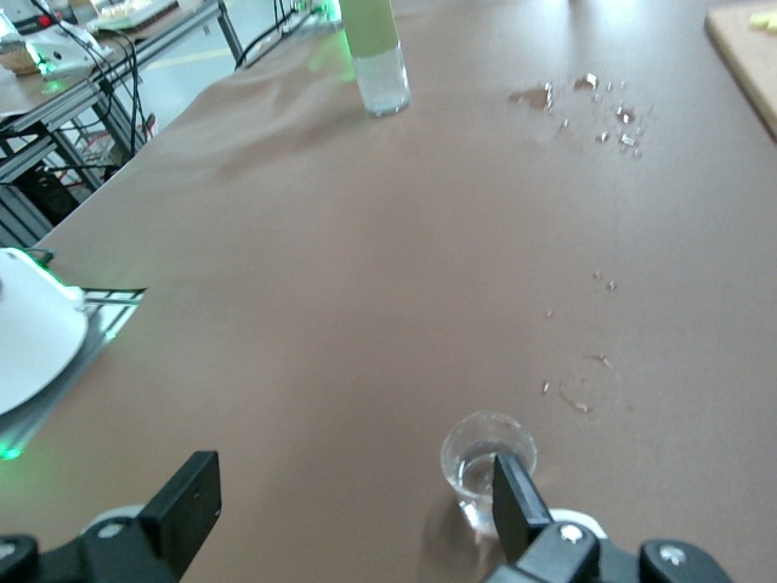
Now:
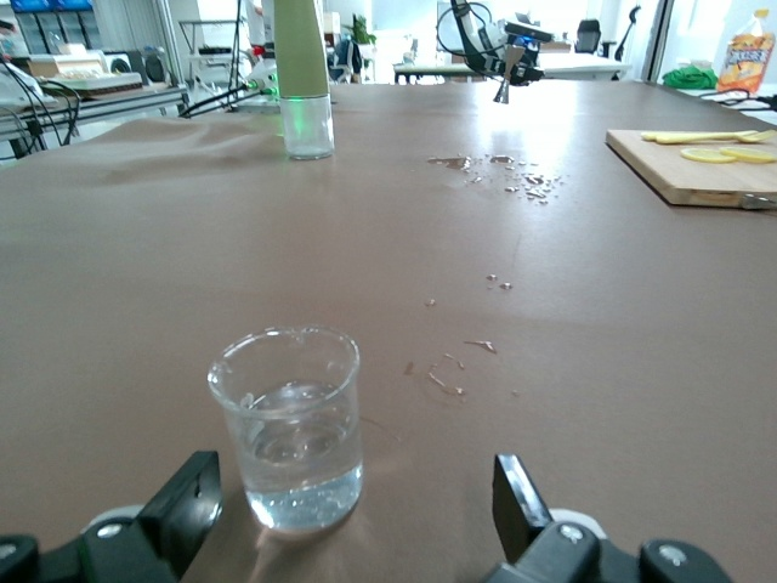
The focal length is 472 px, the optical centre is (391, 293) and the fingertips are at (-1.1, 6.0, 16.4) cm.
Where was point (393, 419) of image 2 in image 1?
[541, 438]
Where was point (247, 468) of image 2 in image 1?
[460, 494]
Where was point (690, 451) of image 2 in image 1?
out of view
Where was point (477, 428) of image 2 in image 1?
[604, 442]
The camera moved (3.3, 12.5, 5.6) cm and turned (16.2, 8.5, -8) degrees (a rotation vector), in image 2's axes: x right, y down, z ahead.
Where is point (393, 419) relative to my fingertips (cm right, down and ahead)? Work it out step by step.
Same point in image 1: (541, 438)
Lens distortion: small
Without the rotation = (541, 438) rotated by (-16.2, -8.5, 8) degrees = (449, 612)
Shift in y = 612 - 419 = 193 px
Pixels from centre = 612 - 293 = 319 px
Depth = (focal length · move down - pixels from centre · move ahead) / shift = (472 · 12.5 - 319 · 5.6) / 193 = (5900 - 1786.4) / 193 = 4113.6 / 193 = 21.3 cm
Right of the camera = (x - centre x) · depth / focal length = (393 - 391) · 21.3 / 472 = 0.1 cm
Down from the camera = (y - centre y) · depth / focal length = (419 - 293) · 21.3 / 472 = 5.7 cm
From the fingertips = (right, down, depth) - fingertips = (0.1, 5.7, 21.3) - (-1.1, 6.0, 16.4) = (1.2, -0.3, 4.9) cm
Is that point where the fingertips would close? no
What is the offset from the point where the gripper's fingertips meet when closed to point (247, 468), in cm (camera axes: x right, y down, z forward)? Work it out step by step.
Same point in image 1: (460, 494)
Lens distortion: small
Without the rotation = (460, 494) rotated by (-16.2, -8.5, 8) degrees = (351, 681)
Shift in y = 681 - 468 = 213 px
Pixels from centre = 681 - 293 = 388 px
Depth = (focal length · move down - pixels from centre · move ahead) / shift = (472 · 12.5 - 388 · 5.6) / 213 = (5900 - 2172.8) / 213 = 3727.2 / 213 = 17.5 cm
Right of the camera = (x - centre x) · depth / focal length = (247 - 391) · 17.5 / 472 = -5.3 cm
Down from the camera = (y - centre y) · depth / focal length = (468 - 293) · 17.5 / 472 = 6.5 cm
From the fingertips = (right, down, depth) - fingertips = (-5.3, 6.5, 17.5) - (-1.1, 6.0, 16.4) = (-4.2, 0.5, 1.1) cm
Is that point where the fingertips would close? maybe
